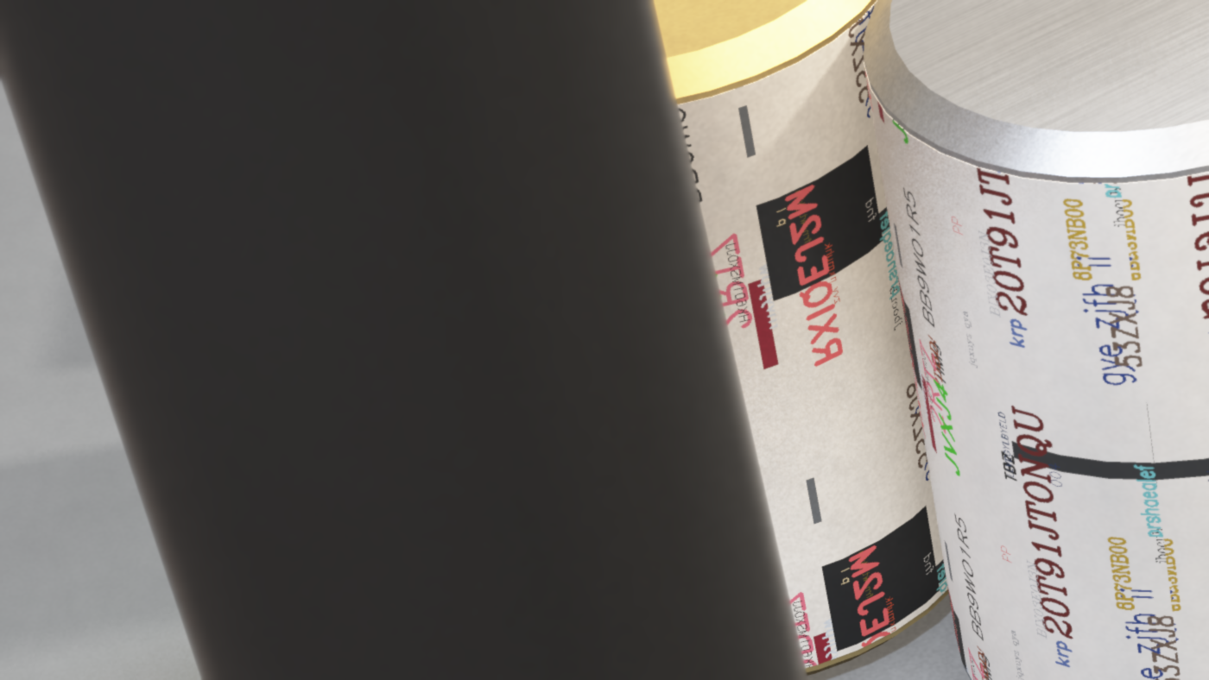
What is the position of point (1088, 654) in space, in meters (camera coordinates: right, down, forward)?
(0.066, 0.043, 0.597)

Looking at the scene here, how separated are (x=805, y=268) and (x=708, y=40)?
0.124ft

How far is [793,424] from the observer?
2.008 feet

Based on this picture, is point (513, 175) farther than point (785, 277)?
No

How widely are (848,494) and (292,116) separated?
0.366 m

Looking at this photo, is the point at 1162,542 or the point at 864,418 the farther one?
the point at 864,418

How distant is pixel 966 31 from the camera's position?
0.572 m

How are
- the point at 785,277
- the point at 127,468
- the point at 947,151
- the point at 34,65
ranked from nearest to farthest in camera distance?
the point at 34,65, the point at 947,151, the point at 785,277, the point at 127,468

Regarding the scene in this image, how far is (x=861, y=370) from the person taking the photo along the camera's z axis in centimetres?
61.3

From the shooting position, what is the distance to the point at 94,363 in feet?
2.921

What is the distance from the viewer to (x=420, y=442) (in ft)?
0.911

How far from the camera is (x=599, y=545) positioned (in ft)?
0.942

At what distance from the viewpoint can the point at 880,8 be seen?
1.918 feet

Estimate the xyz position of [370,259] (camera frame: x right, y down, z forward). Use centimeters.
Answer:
(-1.4, -0.5, 26.9)

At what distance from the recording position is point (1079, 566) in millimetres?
588

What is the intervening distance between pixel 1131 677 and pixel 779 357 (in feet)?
0.215

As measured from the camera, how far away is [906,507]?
631mm

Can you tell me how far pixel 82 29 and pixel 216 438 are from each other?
32mm

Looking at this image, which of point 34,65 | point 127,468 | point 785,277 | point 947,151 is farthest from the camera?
point 127,468

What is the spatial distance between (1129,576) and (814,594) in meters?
0.060

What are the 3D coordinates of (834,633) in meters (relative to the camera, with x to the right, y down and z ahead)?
(0.034, 0.043, 0.635)

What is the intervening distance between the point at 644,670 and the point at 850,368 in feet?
1.049
